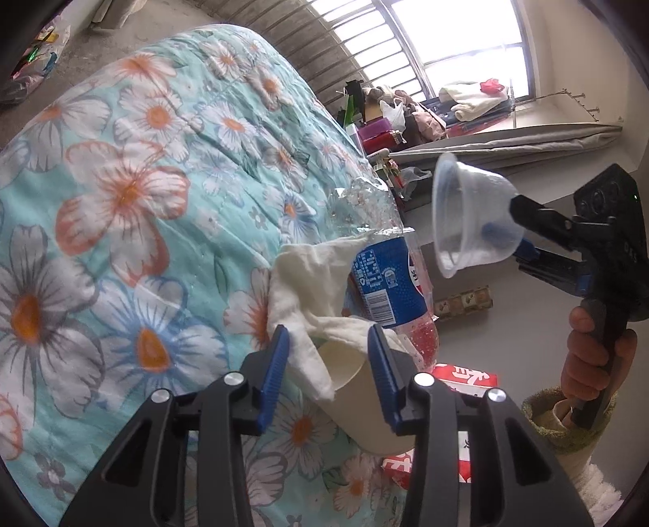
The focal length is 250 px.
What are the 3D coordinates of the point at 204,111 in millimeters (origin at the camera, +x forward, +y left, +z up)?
(136, 86, 116)

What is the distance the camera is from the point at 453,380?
0.27 metres

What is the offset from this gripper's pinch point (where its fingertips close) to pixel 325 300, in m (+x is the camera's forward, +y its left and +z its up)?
(0.033, -0.001, 0.016)

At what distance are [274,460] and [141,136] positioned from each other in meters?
0.18

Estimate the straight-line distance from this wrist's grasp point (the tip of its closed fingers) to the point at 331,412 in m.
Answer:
0.05

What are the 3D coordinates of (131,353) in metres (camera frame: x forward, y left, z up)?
(0.069, 0.072, -0.030)

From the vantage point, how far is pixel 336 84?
167.3 cm

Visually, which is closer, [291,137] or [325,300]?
[325,300]

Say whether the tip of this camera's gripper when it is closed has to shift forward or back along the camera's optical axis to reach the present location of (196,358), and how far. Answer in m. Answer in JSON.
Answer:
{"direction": "back", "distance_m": 0.037}

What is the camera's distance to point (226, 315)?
0.378 ft

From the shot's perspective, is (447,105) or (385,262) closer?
(385,262)

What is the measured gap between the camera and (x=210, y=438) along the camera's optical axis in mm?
50

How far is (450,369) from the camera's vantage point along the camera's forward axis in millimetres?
288

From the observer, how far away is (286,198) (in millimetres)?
194

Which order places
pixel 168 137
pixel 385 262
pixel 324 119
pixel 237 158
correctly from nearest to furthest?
pixel 168 137
pixel 237 158
pixel 385 262
pixel 324 119

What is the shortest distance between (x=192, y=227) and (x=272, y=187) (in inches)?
3.48

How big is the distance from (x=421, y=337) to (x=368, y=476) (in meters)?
0.18

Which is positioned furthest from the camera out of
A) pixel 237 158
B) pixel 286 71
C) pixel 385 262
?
pixel 286 71

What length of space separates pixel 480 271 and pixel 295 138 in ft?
6.25

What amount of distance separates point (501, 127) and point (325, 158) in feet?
6.56

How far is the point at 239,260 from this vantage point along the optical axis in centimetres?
13.2

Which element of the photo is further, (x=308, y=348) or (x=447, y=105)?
(x=447, y=105)

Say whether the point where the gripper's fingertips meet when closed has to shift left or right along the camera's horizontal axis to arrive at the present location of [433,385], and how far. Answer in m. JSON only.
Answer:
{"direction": "right", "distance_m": 0.036}

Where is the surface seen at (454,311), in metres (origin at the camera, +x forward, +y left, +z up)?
(1.530, -0.886, -0.261)

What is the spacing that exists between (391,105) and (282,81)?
4.547ft

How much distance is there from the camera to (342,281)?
0.578ft

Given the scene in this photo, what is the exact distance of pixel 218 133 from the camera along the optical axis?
0.14m
